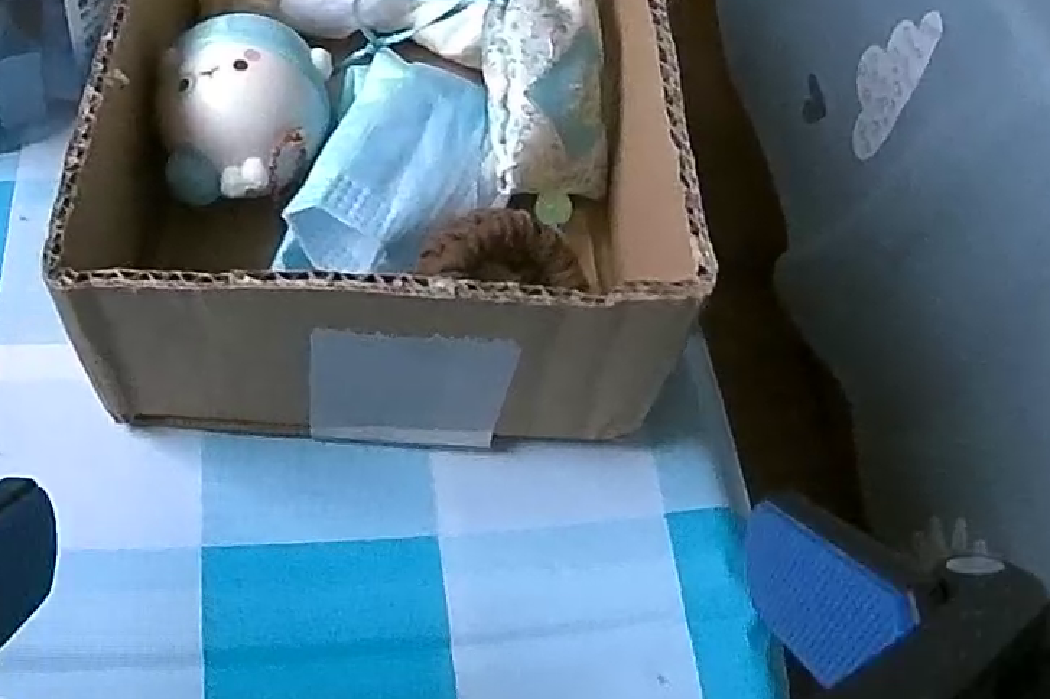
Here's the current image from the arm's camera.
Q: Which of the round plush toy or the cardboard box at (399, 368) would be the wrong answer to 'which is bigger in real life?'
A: The round plush toy
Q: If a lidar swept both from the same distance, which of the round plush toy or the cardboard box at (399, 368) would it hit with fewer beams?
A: The round plush toy
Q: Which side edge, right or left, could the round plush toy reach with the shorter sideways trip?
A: Left
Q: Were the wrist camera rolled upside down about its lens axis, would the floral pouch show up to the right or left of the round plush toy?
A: Left
